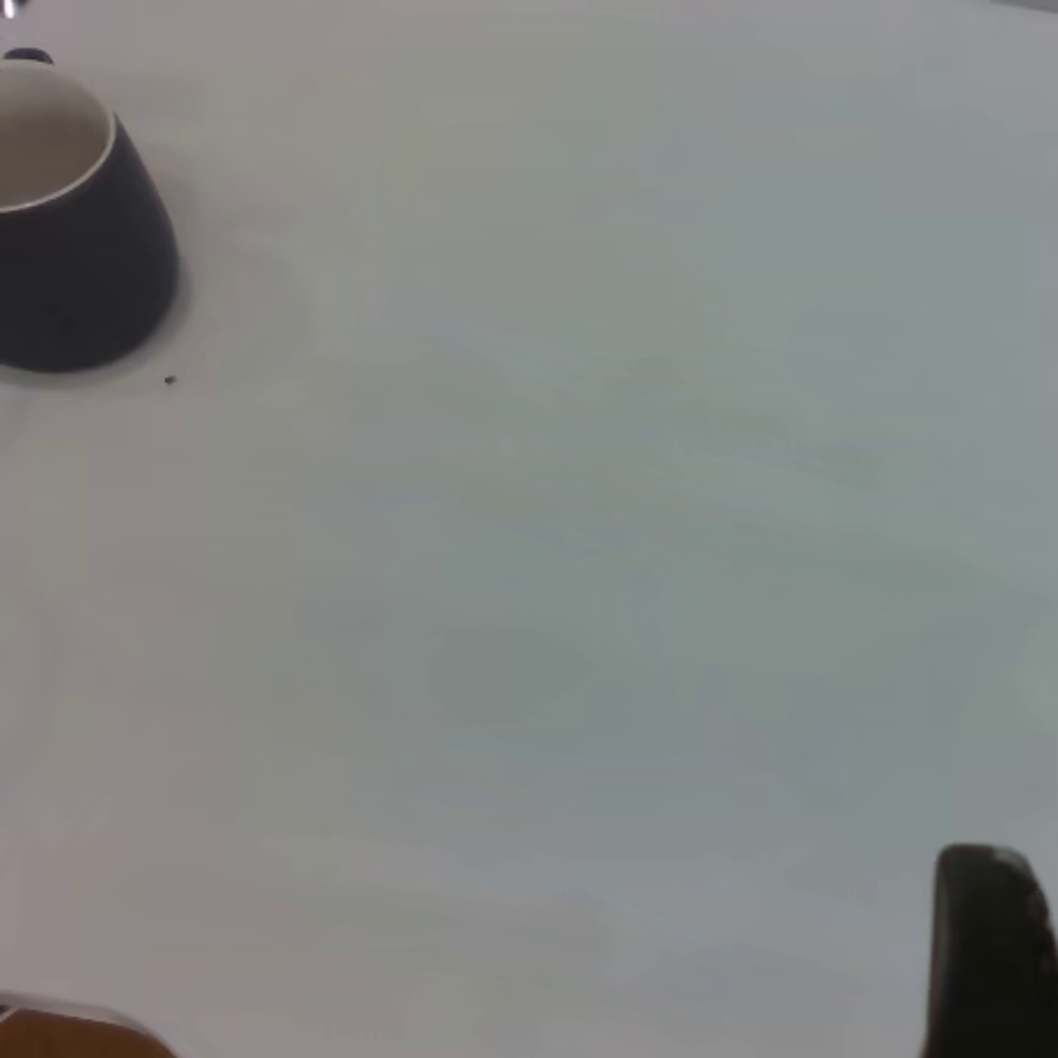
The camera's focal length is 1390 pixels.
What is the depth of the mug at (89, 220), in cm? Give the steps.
Real span: about 10.3 cm
Endpoints: (89, 90), (89, 367)
Apparent span = 367 - 90 = 277 px
Distance = focal length * real span / apparent span = 1390 * 10.3 / 277 = 51.7 cm
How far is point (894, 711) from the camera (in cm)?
51.0
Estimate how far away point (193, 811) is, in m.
0.47
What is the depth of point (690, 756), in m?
0.49
